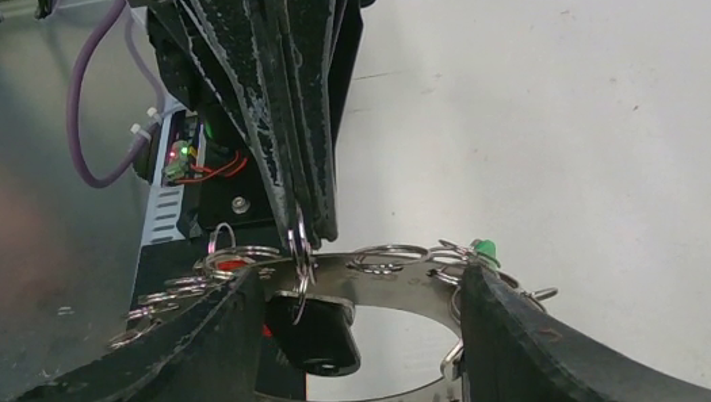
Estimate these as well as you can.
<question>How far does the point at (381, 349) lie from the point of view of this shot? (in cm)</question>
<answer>approx. 37.0 centimeters</answer>
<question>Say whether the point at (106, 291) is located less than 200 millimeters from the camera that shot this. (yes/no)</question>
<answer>no</answer>
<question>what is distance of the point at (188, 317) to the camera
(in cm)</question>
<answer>approx. 10.7 centimeters</answer>
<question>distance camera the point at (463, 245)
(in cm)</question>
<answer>approx. 40.8 centimeters</answer>
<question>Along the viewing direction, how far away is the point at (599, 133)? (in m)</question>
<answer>approx. 0.451 meters</answer>
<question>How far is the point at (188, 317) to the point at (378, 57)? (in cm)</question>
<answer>approx. 46.5 centimeters</answer>
